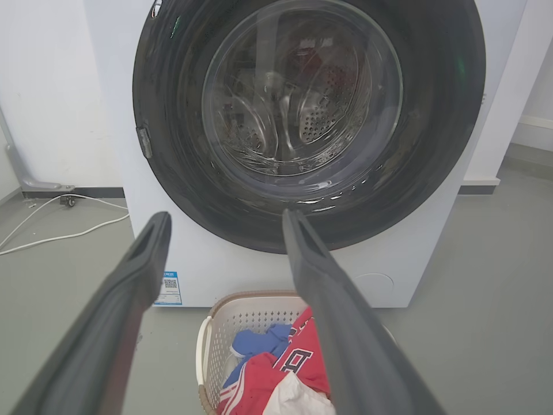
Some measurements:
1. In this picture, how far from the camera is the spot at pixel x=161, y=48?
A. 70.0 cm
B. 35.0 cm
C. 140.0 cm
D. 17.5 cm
B.
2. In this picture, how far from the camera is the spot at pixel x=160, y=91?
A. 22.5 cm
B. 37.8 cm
B.
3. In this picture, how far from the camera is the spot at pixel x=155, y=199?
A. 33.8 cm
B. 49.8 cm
B.
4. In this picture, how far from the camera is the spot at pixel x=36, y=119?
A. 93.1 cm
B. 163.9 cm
A.
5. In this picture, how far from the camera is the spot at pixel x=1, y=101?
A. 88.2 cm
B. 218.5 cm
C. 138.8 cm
A.
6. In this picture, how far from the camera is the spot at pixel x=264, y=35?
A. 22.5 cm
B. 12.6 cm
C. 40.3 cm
C.
